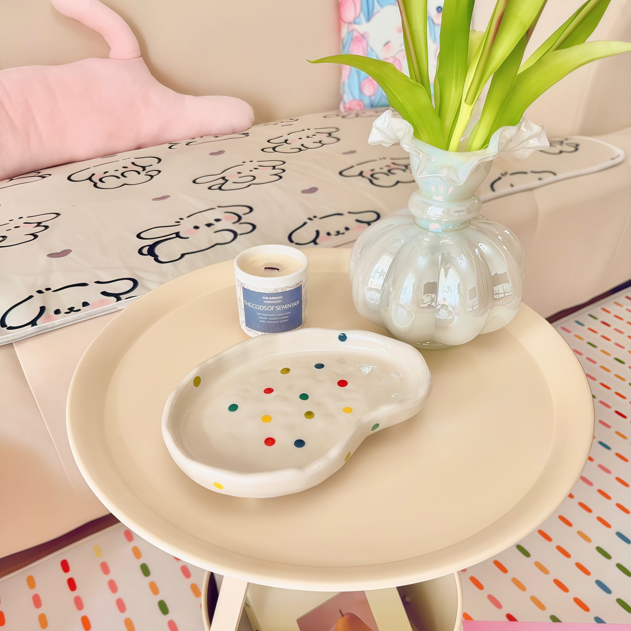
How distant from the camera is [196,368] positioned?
507 millimetres

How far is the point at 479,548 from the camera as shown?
38cm

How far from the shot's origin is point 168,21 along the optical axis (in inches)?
53.2

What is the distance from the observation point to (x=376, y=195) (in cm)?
103

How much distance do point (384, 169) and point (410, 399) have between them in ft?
2.55

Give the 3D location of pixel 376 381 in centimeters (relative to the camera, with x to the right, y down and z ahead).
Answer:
(6, 7, 52)

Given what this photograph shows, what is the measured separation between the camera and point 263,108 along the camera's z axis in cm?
158

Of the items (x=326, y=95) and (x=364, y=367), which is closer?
(x=364, y=367)

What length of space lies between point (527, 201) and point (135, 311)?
2.80 feet

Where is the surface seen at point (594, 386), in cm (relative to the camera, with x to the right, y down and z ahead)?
(65, 17, 118)

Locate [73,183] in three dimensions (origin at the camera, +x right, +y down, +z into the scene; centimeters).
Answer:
(-52, -28, 108)

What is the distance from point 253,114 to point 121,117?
1.33 feet

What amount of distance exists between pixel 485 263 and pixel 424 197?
3.8 inches

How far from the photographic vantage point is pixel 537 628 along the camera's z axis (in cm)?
66

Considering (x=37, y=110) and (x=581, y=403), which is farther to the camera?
(x=37, y=110)

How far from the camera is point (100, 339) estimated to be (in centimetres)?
60

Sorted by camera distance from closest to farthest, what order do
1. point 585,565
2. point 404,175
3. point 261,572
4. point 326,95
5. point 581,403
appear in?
point 261,572
point 581,403
point 585,565
point 404,175
point 326,95

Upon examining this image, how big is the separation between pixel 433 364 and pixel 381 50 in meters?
1.25

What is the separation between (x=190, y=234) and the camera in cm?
89

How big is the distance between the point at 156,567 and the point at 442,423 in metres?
0.61

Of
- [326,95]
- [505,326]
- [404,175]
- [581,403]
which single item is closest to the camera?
[581,403]

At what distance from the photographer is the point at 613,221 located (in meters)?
1.26

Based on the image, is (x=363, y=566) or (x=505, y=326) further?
(x=505, y=326)
